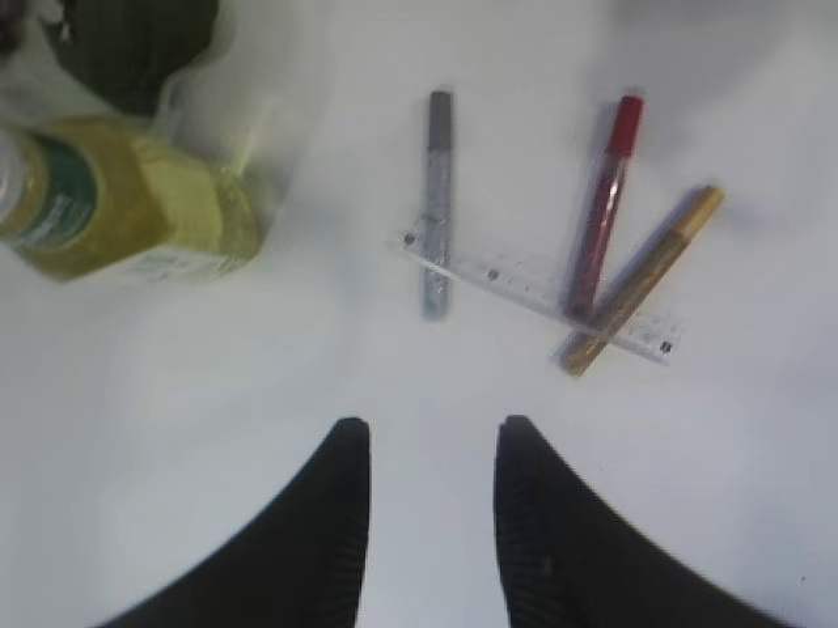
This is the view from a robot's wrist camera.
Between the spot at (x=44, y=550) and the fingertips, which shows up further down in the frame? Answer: The spot at (x=44, y=550) is further down in the frame.
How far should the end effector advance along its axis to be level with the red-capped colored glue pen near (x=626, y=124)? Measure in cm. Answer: 26 cm from the fingertips.
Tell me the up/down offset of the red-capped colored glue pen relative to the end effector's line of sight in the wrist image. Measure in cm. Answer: Moving 3 cm up aligns it.
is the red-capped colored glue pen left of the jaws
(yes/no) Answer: No.
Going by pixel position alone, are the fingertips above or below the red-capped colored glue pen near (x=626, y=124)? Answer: The fingertips appear below the red-capped colored glue pen near (x=626, y=124) in the image.
